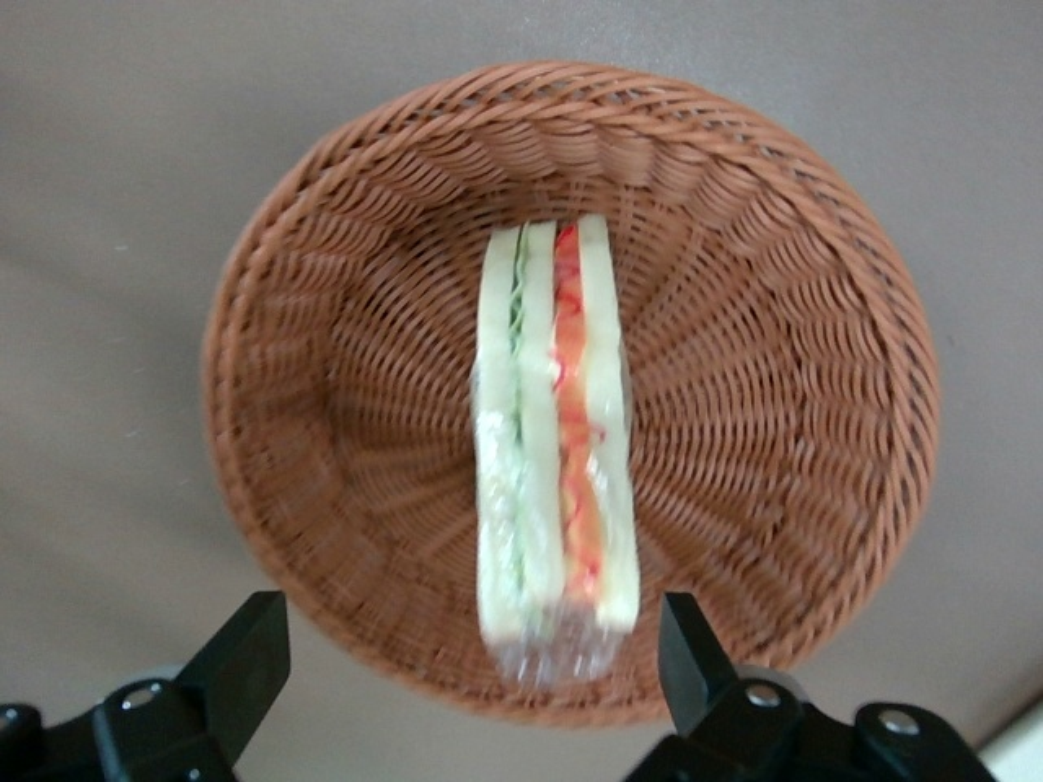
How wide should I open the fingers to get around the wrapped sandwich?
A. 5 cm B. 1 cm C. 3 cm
A.
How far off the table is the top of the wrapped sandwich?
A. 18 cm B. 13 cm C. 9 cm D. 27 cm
B.
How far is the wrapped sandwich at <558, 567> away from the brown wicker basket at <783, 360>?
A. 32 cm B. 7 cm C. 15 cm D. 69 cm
C.
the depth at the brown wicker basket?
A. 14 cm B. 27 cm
B.
